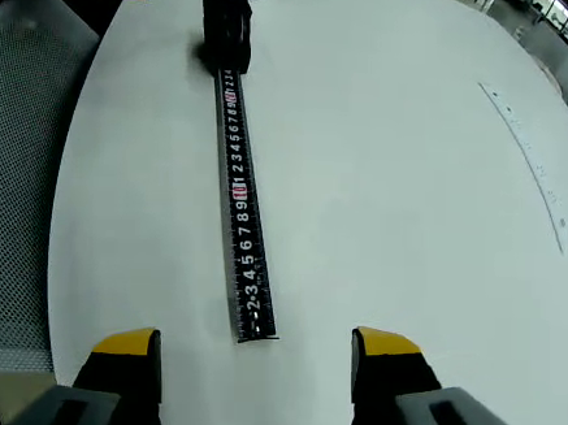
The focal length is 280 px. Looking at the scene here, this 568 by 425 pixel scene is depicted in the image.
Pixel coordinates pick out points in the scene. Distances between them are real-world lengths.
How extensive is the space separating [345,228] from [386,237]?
3.6 cm

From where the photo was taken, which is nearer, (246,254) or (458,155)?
(246,254)

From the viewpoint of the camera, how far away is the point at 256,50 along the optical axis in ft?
0.910

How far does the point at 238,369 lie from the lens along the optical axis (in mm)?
158

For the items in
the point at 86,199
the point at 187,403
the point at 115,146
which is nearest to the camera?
the point at 187,403

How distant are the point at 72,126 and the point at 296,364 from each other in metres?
0.300

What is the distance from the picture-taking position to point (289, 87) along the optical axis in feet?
0.842

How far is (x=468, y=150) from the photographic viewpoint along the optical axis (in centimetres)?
26.2

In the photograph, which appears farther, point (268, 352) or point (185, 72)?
point (185, 72)

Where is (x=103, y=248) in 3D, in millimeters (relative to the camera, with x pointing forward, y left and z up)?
(174, 135, -29)

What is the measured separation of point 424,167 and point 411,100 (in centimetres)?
9.3

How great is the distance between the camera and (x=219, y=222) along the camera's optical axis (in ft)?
0.639

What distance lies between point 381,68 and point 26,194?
1.370 ft

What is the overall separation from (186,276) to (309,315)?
88 millimetres

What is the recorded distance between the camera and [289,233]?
0.651 ft

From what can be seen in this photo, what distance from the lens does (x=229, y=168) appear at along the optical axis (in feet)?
0.656

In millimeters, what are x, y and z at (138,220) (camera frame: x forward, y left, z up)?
(187, 109, -7)

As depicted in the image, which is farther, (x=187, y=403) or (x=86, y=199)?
(x=86, y=199)

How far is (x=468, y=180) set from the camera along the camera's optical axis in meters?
0.244

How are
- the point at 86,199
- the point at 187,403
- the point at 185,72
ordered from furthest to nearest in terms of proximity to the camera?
the point at 185,72 → the point at 86,199 → the point at 187,403

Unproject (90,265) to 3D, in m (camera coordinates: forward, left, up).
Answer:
(0.167, 0.144, -0.042)

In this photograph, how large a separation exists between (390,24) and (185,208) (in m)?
0.434

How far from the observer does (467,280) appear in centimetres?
20.2
